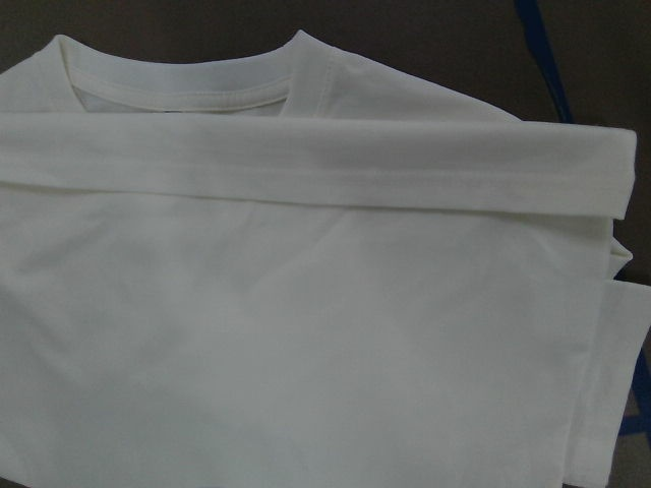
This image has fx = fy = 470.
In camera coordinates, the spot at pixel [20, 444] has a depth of 32.9 cm.
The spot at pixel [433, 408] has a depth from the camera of 27.4 cm.
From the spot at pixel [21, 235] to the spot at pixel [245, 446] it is 20.2 cm.
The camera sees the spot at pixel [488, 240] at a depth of 26.4 cm.
